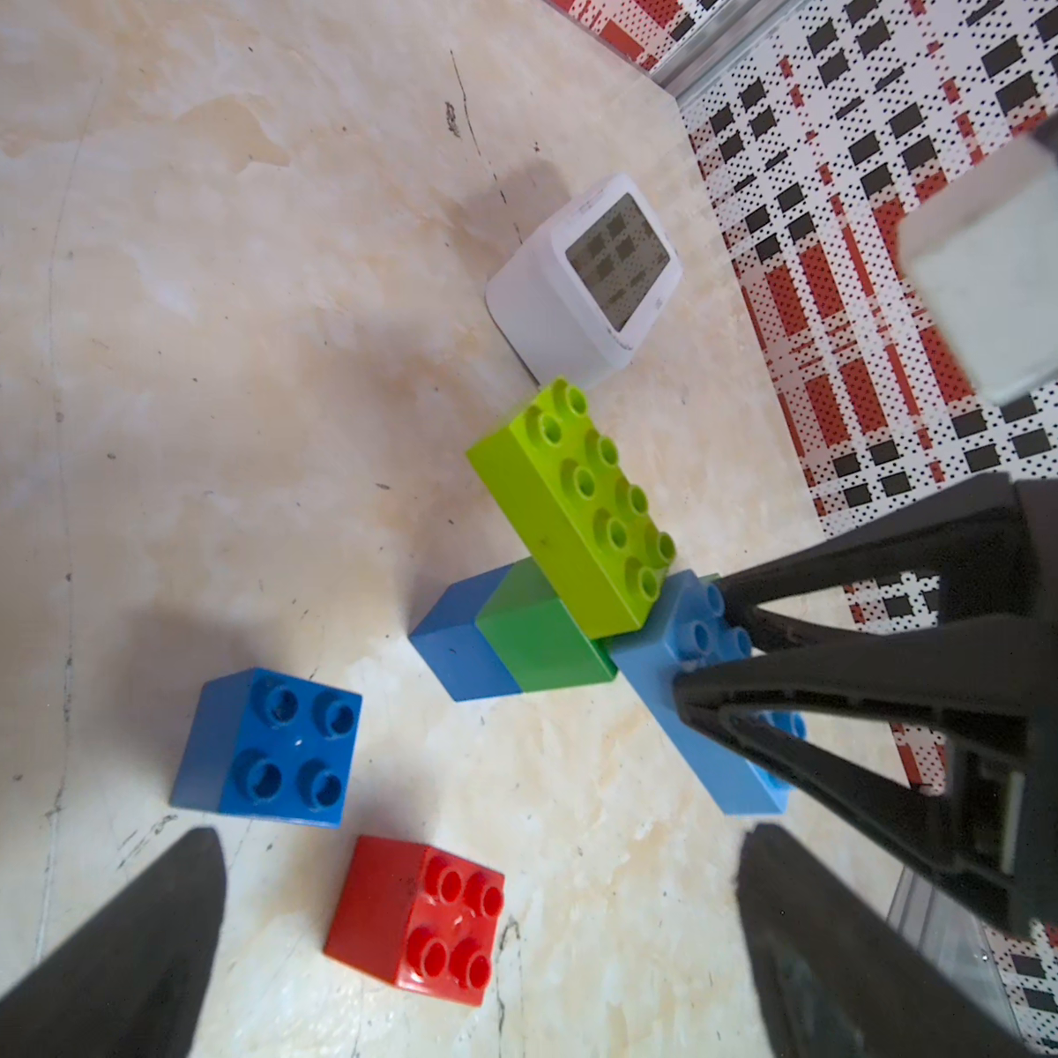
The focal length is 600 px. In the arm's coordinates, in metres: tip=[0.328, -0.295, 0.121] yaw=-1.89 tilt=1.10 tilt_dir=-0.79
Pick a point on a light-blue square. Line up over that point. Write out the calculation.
Light-blue square: pixel (455, 646)
Going straight down, the gripper lands at: (228, 846)
Error right in the picture ~ 0.061 m
Error up in the picture ~ 0.059 m
Picture right, in the arm's axes = (cos(yaw), sin(yaw)) = (cos(-1.89), sin(-1.89)) = (-0.314, -0.949)
Picture up, in the arm's axes = (-sin(yaw), cos(yaw)) = (0.949, -0.314)
Move = error right * picture right + error up * picture up = 0.061 * (-0.314, -0.949) + 0.059 * (0.949, -0.314) = (0.037, -0.076) m
New position = tip + move = (0.328, -0.295) + (0.037, -0.076) = (0.365, -0.371) m
Length of the move = sqrt(0.037**2 + (-0.076)**2) = 0.085 m
Already lined up (within 0.02 m)? 0.085 >= 0.02, so no
